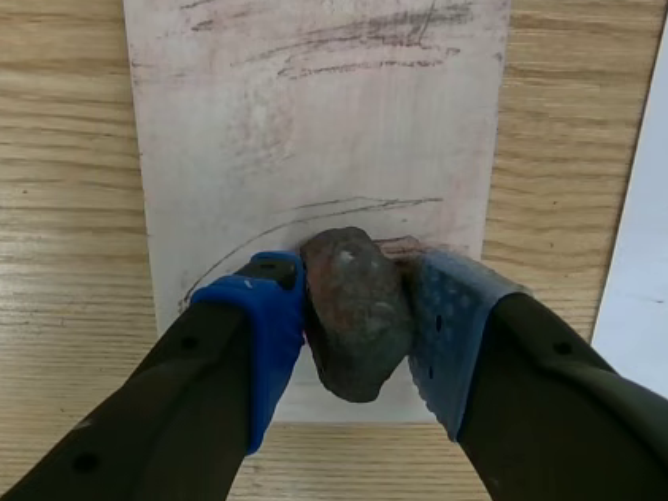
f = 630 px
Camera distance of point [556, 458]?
9.0 cm.
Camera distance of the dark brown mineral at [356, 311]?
11.2 cm.
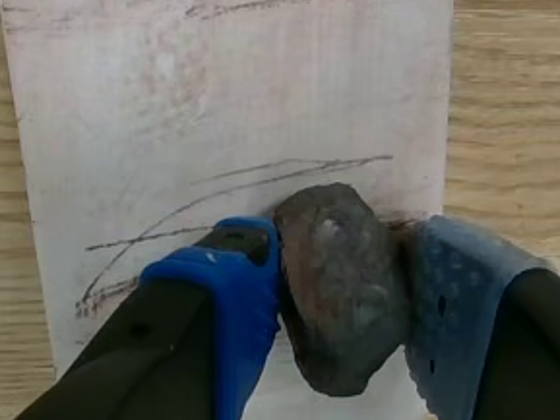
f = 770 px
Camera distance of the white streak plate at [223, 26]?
9.9 cm.
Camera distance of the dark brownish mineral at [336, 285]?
11.6 cm.
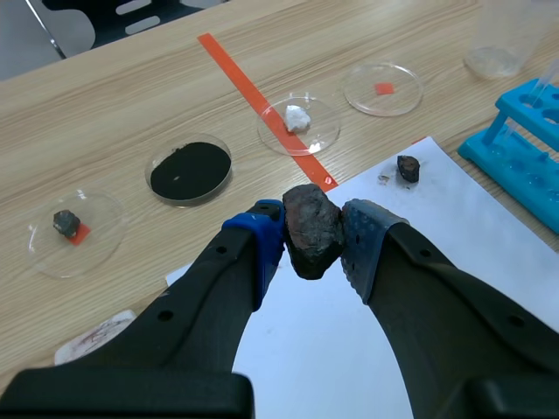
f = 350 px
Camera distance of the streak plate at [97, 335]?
25.1 cm.
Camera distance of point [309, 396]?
23.4 cm.
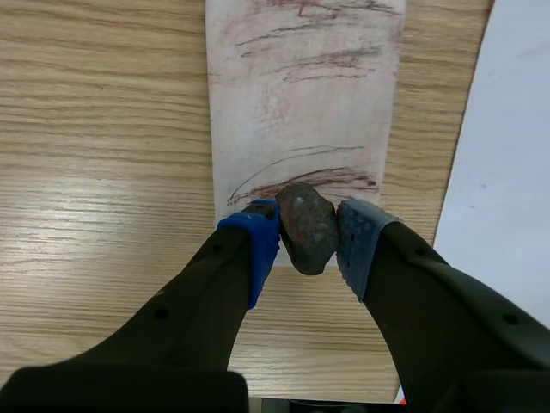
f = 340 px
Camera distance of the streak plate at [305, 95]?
10.5 cm.
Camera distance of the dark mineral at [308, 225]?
11.6 cm.
